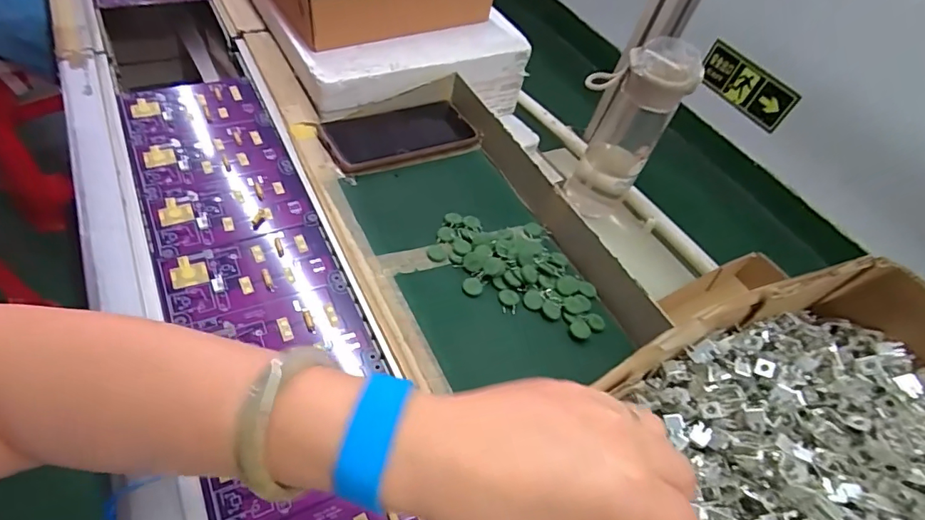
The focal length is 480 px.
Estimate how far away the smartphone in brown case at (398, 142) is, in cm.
52.0
